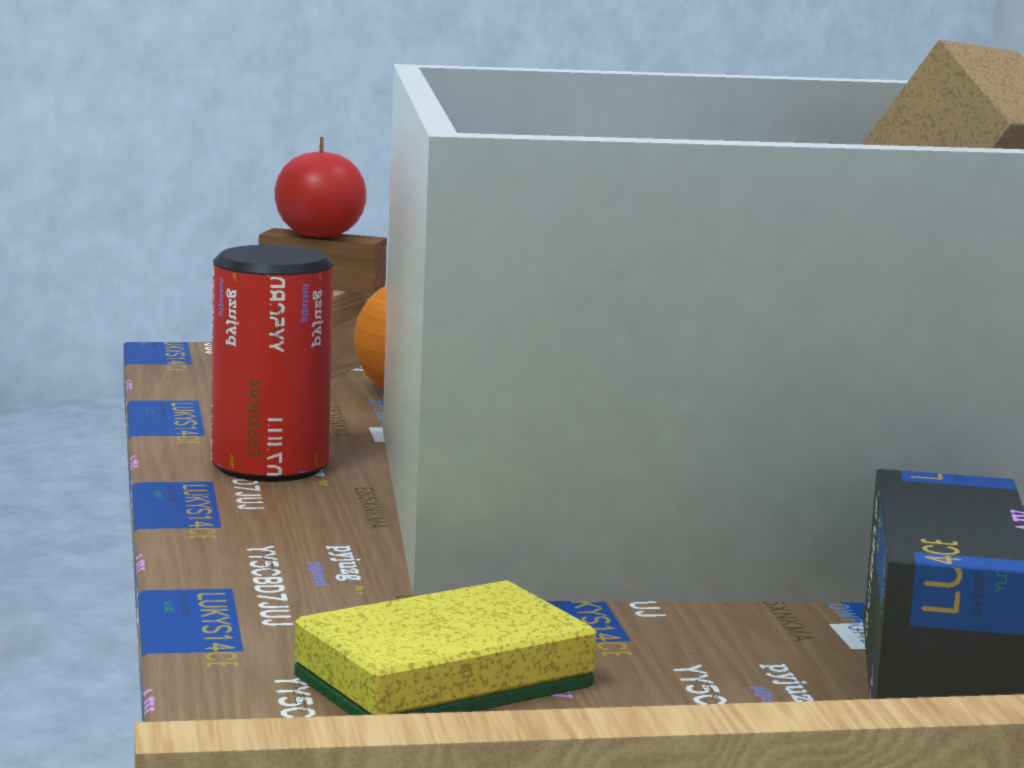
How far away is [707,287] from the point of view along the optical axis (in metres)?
1.02

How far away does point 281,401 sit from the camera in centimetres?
120.2

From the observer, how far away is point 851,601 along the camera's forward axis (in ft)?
3.49

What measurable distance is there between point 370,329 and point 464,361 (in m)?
0.37

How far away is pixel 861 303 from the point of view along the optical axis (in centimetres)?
102.8

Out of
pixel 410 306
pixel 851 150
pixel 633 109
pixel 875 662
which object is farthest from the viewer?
pixel 633 109

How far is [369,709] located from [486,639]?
0.204 ft

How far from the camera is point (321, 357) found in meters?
1.21

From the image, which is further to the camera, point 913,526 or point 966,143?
point 966,143

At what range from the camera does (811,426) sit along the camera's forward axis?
1.04 meters

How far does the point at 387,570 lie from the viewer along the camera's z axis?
1081 mm

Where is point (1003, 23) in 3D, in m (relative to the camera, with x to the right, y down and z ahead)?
(1.093, -0.802, 4.902)

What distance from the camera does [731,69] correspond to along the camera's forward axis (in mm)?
4547

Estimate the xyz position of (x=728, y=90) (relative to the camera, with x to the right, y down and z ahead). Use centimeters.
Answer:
(12.6, -17.1, 128.6)

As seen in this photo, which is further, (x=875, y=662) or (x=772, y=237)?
(x=772, y=237)

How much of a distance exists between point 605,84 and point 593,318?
29.9cm

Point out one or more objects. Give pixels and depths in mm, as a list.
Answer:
- sponge (444,652): 904 mm
- can (271,362): 1196 mm

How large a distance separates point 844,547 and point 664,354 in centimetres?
13.2
